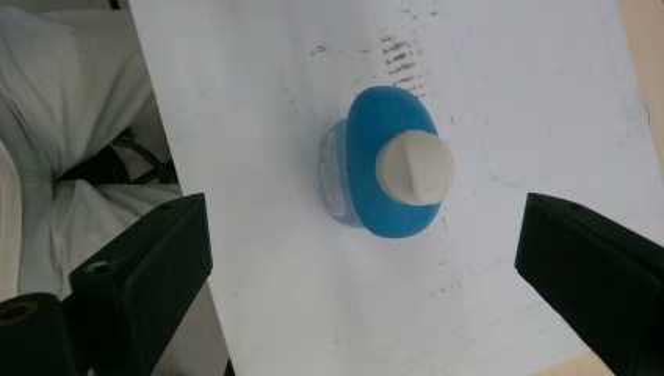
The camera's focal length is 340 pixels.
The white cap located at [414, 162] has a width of 3 centimetres.
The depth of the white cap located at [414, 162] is 14 centimetres.
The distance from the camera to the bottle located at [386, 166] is 15 centimetres.
